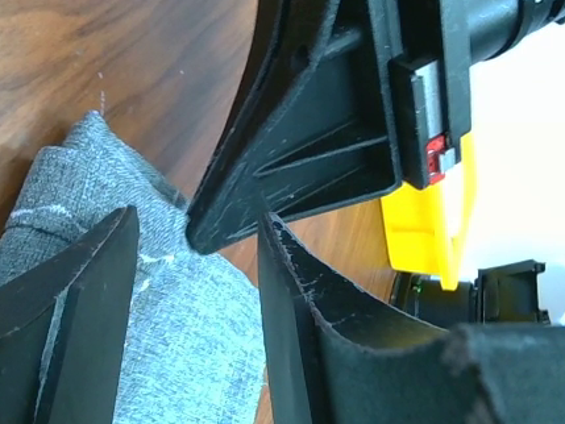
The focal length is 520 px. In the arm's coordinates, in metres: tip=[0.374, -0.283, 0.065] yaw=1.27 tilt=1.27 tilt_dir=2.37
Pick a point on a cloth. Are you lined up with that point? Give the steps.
Cloth: pixel (194, 357)
Going straight down, the gripper lands at: (70, 223)
Error right in the picture ≈ 0.061 m
Error up in the picture ≈ -0.055 m
Picture right, in the arm's axes = (cos(yaw), sin(yaw)) = (cos(1.27), sin(1.27)) = (0.296, 0.955)
Picture up, in the arm's axes = (-sin(yaw), cos(yaw)) = (-0.955, 0.296)
Move = error right · picture right + error up · picture up = 0.061 · (0.296, 0.955) + (-0.055) · (-0.955, 0.296) = (0.071, 0.042) m
Target = tip + move = (0.374, -0.283) + (0.071, 0.042) = (0.445, -0.241) m
Distance to move = √(0.071² + 0.042²) = 0.082 m
Lined up (within 0.02 m)? 0.082 ≥ 0.02, so no
